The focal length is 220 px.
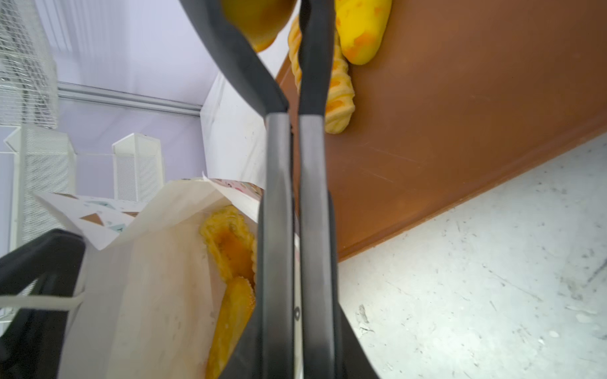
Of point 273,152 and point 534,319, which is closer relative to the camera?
point 273,152

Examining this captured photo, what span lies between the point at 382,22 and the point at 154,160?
550 mm

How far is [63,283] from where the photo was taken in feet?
0.350

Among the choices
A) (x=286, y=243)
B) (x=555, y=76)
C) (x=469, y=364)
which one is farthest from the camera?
(x=469, y=364)

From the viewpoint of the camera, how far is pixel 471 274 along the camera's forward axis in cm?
17.6

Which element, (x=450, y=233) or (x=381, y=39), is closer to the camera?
(x=450, y=233)

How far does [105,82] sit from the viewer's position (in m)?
0.569

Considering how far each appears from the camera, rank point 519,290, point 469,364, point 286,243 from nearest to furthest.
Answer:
point 286,243
point 519,290
point 469,364

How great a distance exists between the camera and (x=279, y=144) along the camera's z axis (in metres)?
0.072

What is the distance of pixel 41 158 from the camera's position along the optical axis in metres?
0.410

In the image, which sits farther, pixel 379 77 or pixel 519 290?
pixel 379 77

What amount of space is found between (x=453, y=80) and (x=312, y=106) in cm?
15.6

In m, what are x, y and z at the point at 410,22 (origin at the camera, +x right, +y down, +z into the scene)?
(0.095, -0.139, 0.196)

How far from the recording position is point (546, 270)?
0.481 feet

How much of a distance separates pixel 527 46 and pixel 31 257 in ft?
0.939

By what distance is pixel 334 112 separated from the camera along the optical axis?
228mm

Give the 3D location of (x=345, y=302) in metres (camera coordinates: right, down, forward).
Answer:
(0.050, 0.127, 0.278)

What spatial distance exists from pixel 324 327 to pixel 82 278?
0.134 m

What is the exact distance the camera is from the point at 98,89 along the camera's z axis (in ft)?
1.916

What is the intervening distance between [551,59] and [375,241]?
17.5 centimetres

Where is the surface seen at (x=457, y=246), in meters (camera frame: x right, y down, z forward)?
(0.121, 0.042, 0.183)

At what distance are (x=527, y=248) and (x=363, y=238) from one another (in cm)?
12.7

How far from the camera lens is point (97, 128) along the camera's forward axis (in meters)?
0.590
